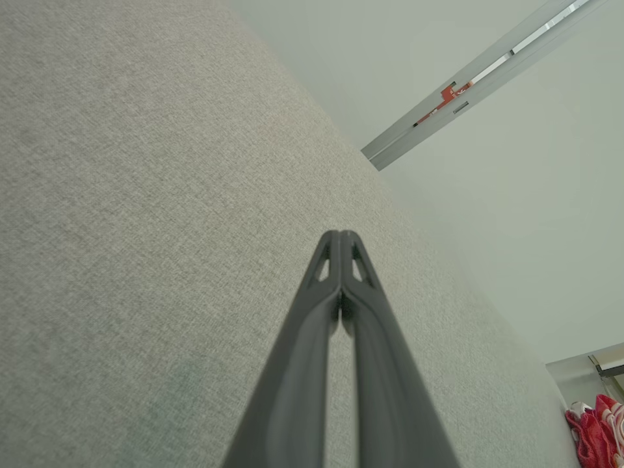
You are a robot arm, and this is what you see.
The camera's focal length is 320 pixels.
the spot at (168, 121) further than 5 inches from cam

Yes.

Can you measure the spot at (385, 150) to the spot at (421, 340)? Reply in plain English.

Going straight from the spot at (385, 150) to the spot at (421, 340) covers 22.2 inches.

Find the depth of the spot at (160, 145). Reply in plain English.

The estimated depth of the spot at (160, 145) from the camera is 7.9 inches.

